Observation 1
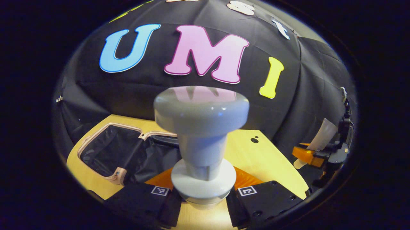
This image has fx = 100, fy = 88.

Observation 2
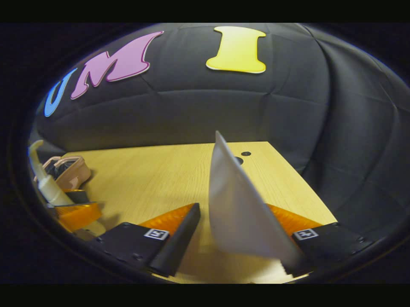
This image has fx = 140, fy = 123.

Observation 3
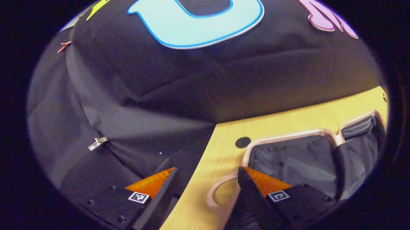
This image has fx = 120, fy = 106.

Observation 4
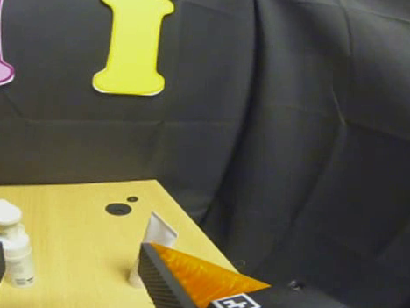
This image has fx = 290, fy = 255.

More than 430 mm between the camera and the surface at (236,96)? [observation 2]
no

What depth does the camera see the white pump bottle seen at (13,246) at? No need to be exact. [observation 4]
about 254 mm

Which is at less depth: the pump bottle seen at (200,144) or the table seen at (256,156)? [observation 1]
the pump bottle

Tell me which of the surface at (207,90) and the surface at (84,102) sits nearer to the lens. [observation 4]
the surface at (84,102)

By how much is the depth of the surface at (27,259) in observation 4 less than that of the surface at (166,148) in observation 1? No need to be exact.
100 mm

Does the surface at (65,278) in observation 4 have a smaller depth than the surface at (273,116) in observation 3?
yes

